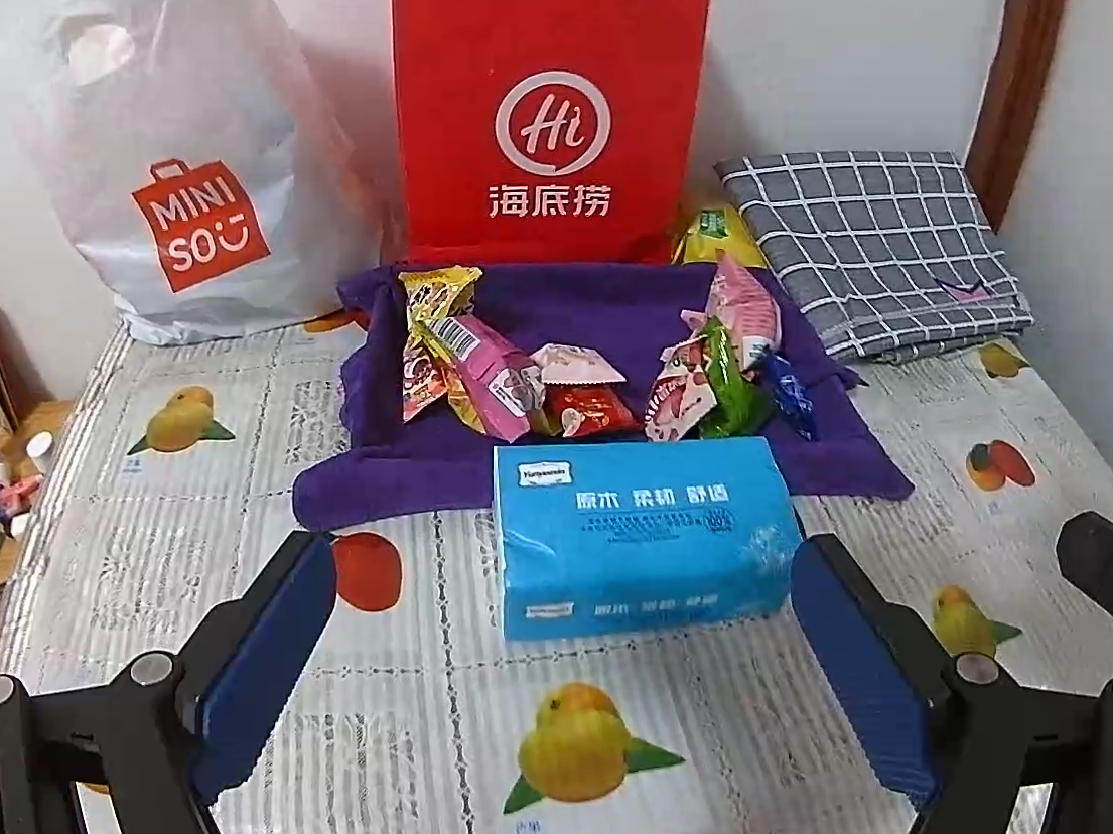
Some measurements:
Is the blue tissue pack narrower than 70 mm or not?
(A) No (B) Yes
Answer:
(A) No
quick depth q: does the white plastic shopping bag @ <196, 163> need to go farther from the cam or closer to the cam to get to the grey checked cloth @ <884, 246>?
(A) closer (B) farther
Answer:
(B) farther
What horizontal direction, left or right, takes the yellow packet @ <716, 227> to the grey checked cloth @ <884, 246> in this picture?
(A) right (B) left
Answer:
(A) right
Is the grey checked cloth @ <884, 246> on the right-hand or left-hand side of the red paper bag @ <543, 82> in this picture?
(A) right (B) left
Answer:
(A) right
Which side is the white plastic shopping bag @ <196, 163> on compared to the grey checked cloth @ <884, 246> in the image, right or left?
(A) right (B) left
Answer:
(B) left
